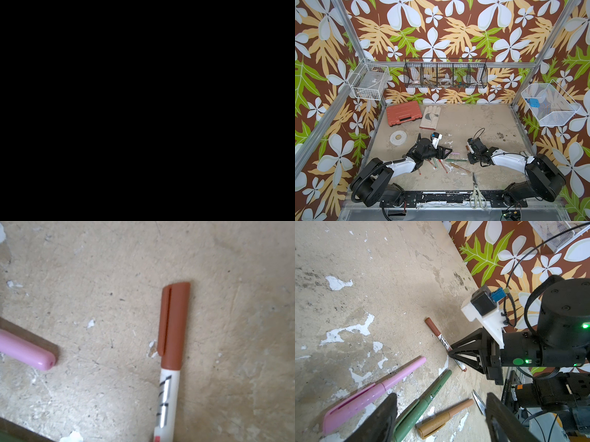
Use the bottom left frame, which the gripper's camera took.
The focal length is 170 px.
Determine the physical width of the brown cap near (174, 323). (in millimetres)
14

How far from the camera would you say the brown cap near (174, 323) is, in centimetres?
8.7

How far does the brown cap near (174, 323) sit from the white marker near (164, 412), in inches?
1.6

